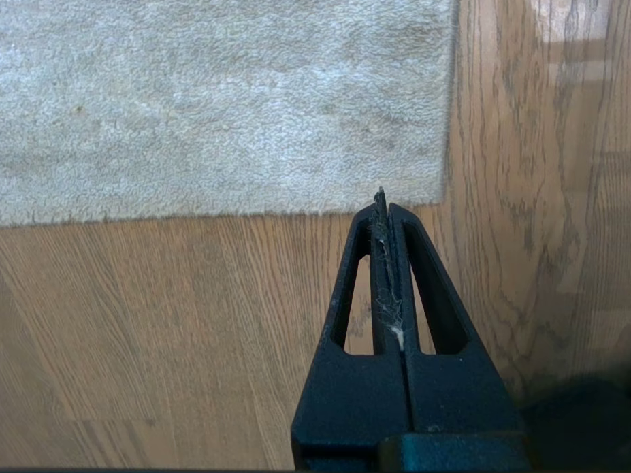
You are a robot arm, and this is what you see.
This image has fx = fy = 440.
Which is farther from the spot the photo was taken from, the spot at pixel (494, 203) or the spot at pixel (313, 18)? The spot at pixel (494, 203).
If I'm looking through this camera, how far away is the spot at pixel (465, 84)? 39.0 cm.
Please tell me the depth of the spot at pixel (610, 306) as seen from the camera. 46.5 cm.
